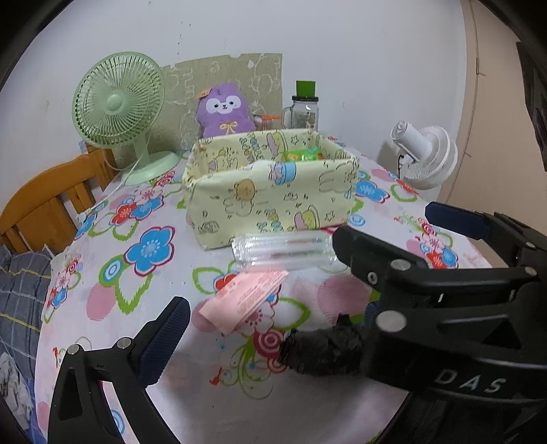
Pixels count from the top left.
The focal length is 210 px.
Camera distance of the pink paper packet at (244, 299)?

About 19.1 cm

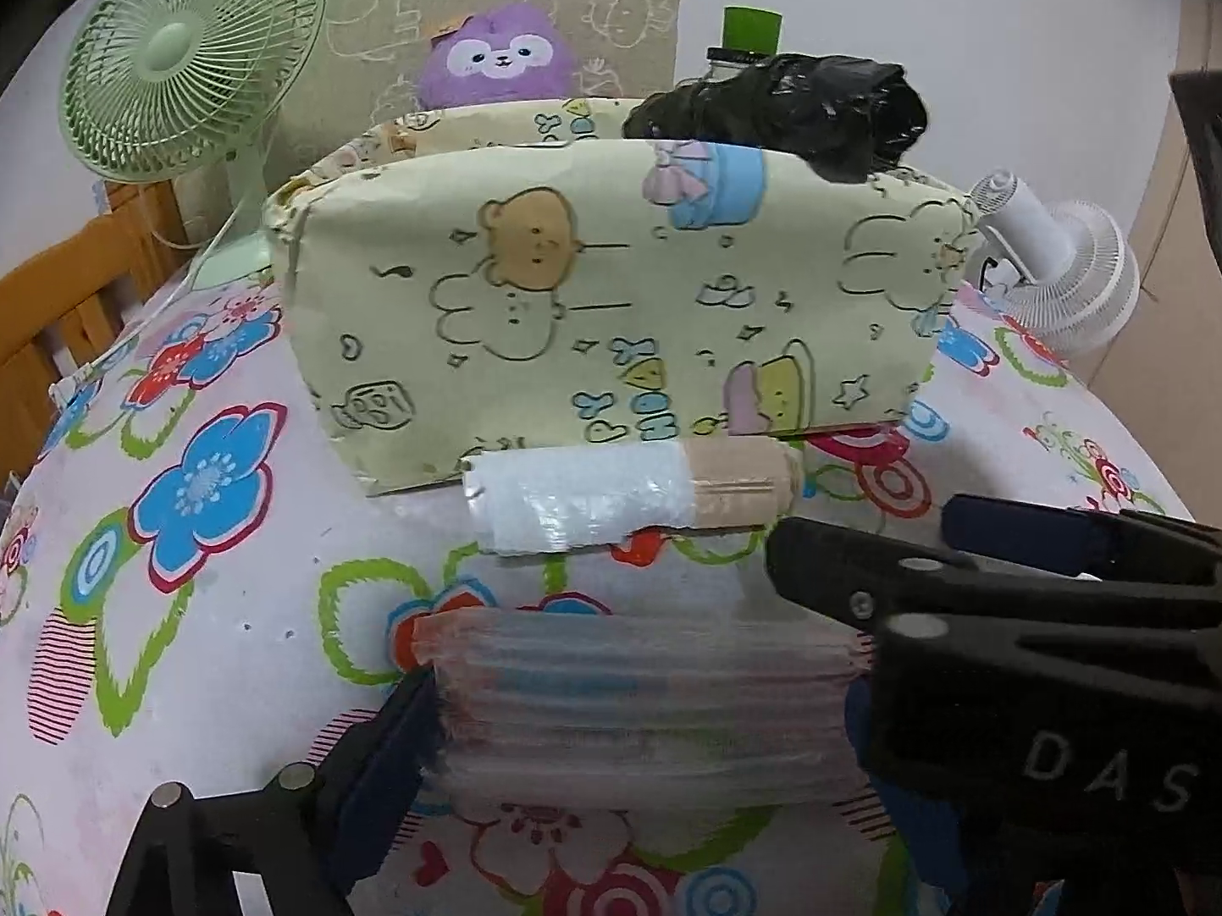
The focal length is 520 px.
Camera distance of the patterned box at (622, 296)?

About 11.3 cm

